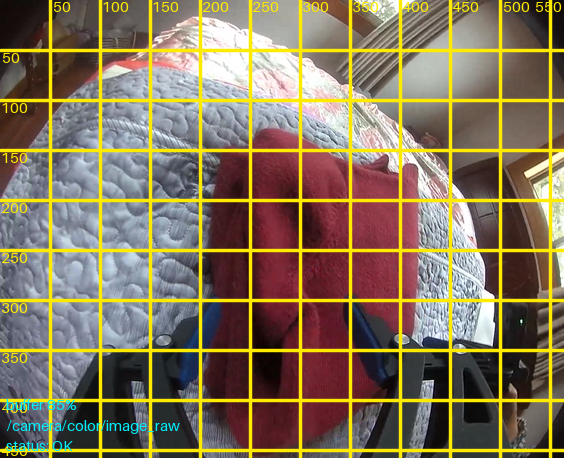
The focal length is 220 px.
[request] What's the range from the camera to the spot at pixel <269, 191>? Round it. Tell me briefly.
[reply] It's roughly 7 in from the lens.
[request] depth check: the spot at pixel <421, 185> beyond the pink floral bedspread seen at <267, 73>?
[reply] Yes
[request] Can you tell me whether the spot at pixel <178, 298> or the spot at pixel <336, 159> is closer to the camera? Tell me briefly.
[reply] Going with the spot at pixel <178, 298>.
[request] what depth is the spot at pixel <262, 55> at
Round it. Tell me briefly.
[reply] Its depth is about 26 in.
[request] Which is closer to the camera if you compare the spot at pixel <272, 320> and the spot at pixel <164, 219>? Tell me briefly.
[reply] The spot at pixel <272, 320> is closer.
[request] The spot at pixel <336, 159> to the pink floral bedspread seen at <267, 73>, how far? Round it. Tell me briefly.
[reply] About 27 in, straight-line.
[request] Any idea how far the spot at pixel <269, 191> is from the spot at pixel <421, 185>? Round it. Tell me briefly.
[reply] Around 43 in, point to point.
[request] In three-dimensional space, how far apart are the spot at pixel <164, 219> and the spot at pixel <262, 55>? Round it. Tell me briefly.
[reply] About 36 in, straight-line.
